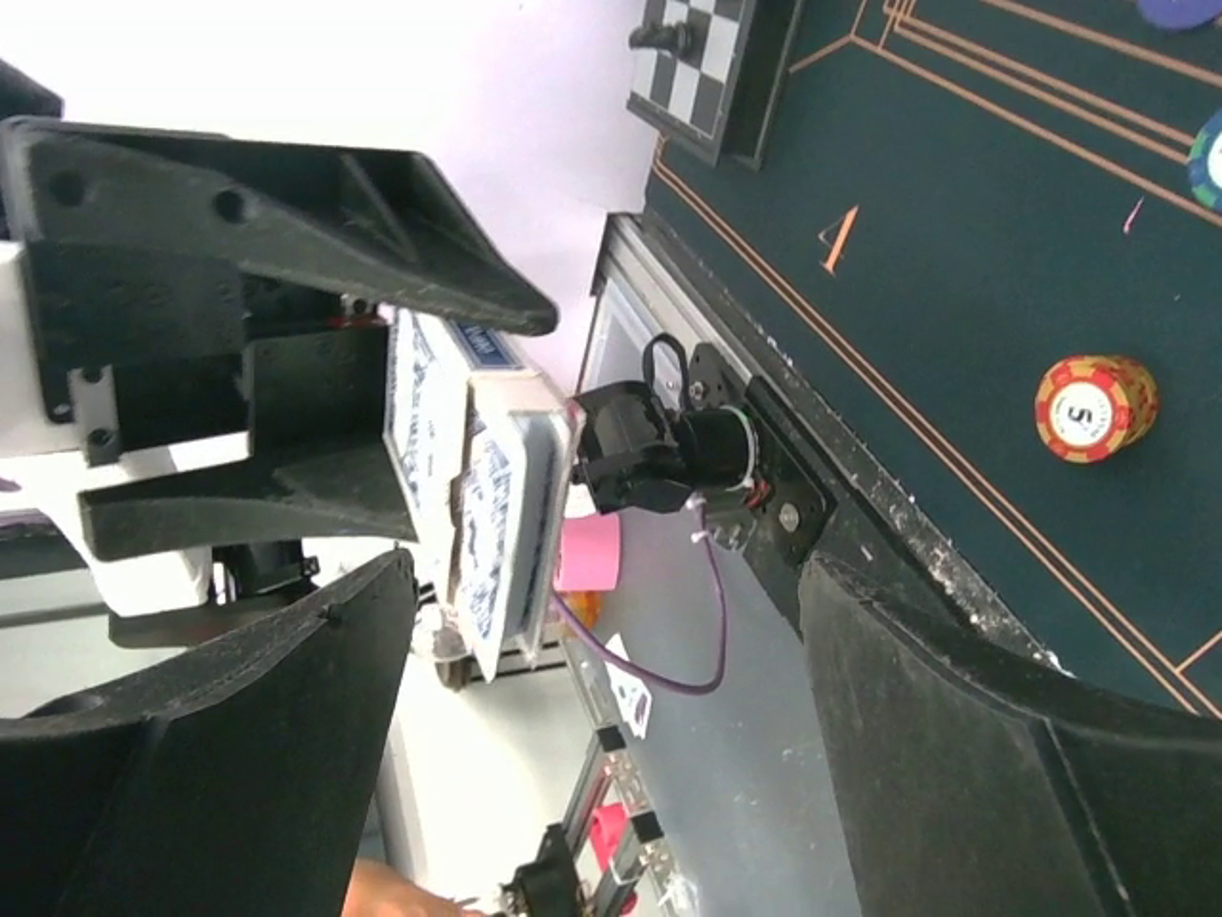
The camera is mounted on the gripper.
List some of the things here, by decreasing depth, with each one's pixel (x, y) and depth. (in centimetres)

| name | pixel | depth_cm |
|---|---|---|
| checkered chess board | [688, 98] | 54.3 |
| orange poker chip | [1089, 407] | 30.6 |

